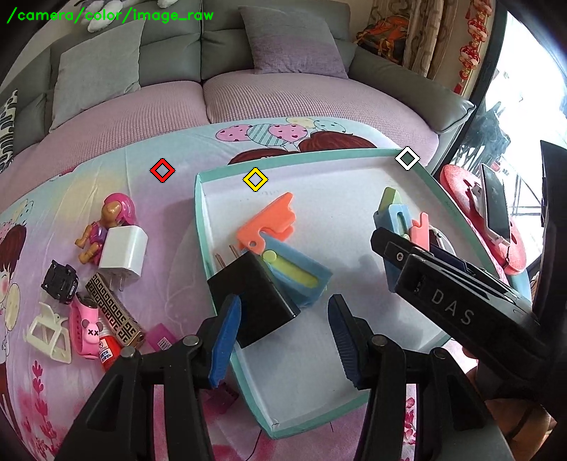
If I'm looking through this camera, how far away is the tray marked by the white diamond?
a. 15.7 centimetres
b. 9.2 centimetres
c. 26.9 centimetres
c
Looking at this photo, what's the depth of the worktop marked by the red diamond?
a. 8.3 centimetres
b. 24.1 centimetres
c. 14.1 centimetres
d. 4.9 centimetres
b
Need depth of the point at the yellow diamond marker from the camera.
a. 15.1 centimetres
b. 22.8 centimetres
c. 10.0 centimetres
b
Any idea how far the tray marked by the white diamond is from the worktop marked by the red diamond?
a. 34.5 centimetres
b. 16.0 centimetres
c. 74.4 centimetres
a
